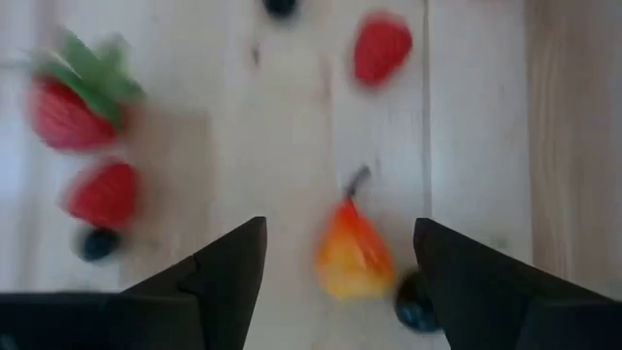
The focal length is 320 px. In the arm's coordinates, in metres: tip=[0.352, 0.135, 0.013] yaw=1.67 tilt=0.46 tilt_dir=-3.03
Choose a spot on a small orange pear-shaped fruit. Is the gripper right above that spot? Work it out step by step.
Small orange pear-shaped fruit: pixel (352, 257)
Spot straight below the gripper: (340, 228)
Gap right in the picture ≈ 0.004 m
Gap up in the picture ≈ -0.009 m
Picture right, in the arm's axes = (cos(yaw), sin(yaw)) = (cos(1.67), sin(1.67)) = (-0.099, 0.995)
Picture up, in the arm's axes = (-sin(yaw), cos(yaw)) = (-0.995, -0.099)
Move = gap right × picture right + gap up × picture up = 0.004 × (-0.099, 0.995) + (-0.009) × (-0.995, -0.099) = (0.009, 0.005) m
New position = tip + move = (0.352, 0.135) + (0.009, 0.005) = (0.361, 0.140) m
Length of the move = √(0.009² + 0.005²) = 0.010 m
Lined up (within 0.02 m)? 0.010 < 0.02, so yes
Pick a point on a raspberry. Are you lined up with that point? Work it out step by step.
Raspberry: pixel (382, 48)
Spot straight below the gripper: (340, 228)
Gap right in the picture ≈ 0.018 m
Gap up in the picture ≈ 0.074 m
Picture right, in the arm's axes = (cos(yaw), sin(yaw)) = (cos(1.67), sin(1.67)) = (-0.099, 0.995)
Picture up, in the arm's axes = (-sin(yaw), cos(yaw)) = (-0.995, -0.099)
Move = gap right × picture right + gap up × picture up = 0.018 × (-0.099, 0.995) + 0.074 × (-0.995, -0.099) = (-0.075, 0.011) m
New position = tip + move = (0.352, 0.135) + (-0.075, 0.011) = (0.277, 0.146) m
Length of the move = √((-0.075)² + 0.011²) = 0.076 m
Lined up (within 0.02 m)? 0.076 ≥ 0.02, so no
